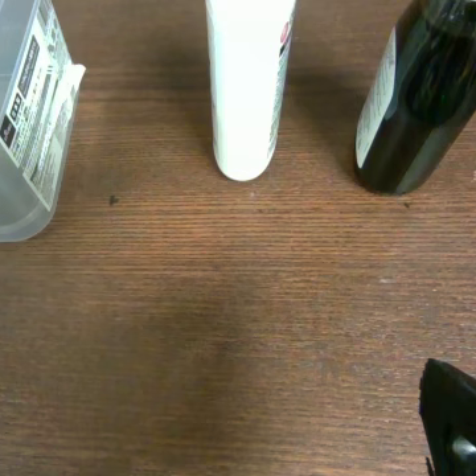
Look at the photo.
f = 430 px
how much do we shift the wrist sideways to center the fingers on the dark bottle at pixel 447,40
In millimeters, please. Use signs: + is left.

-82

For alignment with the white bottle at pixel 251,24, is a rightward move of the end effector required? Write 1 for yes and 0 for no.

1

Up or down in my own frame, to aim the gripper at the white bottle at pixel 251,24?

up

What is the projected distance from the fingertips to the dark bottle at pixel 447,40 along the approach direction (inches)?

3

